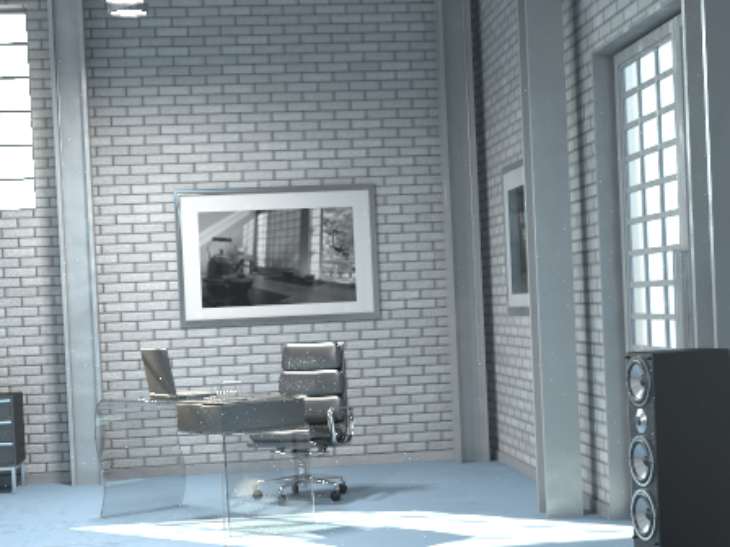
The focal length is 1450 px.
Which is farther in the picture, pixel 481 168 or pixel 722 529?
pixel 481 168

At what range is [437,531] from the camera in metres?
7.53

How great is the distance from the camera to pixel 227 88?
10.8m

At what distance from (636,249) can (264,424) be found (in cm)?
221

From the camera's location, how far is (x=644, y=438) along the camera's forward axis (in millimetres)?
3985

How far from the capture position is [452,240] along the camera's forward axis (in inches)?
419

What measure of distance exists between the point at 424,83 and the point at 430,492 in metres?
3.38

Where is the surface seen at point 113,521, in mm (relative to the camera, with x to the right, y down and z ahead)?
(-1476, 1459, 8460)

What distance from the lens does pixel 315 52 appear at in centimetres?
1088

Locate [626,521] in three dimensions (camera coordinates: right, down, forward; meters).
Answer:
(1.38, 1.31, 7.56)

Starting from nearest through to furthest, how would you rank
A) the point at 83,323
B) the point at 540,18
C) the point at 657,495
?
the point at 657,495, the point at 540,18, the point at 83,323

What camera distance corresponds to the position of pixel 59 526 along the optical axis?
27.5 ft

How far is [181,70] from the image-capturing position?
10775 millimetres

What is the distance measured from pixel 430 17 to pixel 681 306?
498 centimetres

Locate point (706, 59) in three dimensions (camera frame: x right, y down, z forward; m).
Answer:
(1.19, -0.75, 5.07)

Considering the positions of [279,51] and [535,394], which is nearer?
[535,394]

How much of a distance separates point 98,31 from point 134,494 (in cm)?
372

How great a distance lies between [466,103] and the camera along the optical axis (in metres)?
10.8

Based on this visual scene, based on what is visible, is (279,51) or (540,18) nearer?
(540,18)

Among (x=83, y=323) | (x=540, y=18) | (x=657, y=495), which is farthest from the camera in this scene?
(x=83, y=323)

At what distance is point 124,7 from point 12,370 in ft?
9.68

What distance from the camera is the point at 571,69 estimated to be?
26.7ft

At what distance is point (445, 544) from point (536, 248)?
5.68 ft
